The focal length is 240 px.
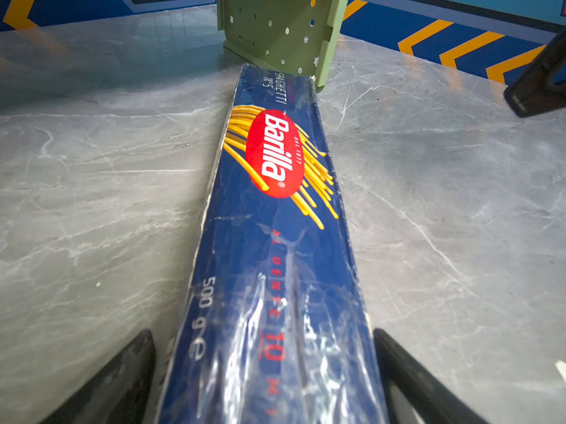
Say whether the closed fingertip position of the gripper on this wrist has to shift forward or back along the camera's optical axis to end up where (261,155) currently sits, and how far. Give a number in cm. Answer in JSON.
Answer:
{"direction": "forward", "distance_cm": 2.9}

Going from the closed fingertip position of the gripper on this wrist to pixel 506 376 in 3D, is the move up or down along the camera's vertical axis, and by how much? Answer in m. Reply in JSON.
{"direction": "down", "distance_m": 0.021}

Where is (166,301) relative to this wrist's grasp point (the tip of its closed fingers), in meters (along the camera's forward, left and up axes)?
(0.015, 0.046, 0.009)

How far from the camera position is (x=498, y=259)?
16.7 cm

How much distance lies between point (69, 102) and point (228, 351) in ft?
0.83

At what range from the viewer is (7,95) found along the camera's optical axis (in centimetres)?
18.6

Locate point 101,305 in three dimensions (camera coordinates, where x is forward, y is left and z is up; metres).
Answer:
(0.102, 0.083, -0.040)

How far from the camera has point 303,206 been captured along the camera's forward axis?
10.7cm

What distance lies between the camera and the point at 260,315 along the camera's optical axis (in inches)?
2.86

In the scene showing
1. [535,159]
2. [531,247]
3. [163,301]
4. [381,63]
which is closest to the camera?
[163,301]

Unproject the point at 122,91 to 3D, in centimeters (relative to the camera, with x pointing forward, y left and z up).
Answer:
(22.0, 15.9, 11.2)

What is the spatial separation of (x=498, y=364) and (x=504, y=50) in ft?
1.81

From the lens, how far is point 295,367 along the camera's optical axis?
66 mm

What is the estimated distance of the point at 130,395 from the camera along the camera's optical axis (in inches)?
2.94

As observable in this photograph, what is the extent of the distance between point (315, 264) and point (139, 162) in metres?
0.15

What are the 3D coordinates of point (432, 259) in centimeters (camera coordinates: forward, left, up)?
(15.6, -9.1, -2.7)

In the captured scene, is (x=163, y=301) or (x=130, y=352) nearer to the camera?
(x=130, y=352)

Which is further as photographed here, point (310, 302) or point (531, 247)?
point (531, 247)

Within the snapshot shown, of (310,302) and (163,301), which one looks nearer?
(310,302)

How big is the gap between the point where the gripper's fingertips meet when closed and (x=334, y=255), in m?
0.04

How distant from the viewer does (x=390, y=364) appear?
85 mm

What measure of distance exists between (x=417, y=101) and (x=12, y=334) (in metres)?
0.41

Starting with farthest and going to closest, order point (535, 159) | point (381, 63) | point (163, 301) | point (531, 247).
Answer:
point (381, 63) > point (535, 159) > point (531, 247) > point (163, 301)

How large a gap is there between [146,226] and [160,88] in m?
0.17

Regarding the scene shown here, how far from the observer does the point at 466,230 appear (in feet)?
0.59

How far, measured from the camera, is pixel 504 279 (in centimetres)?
15.7

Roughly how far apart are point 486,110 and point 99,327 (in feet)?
1.48
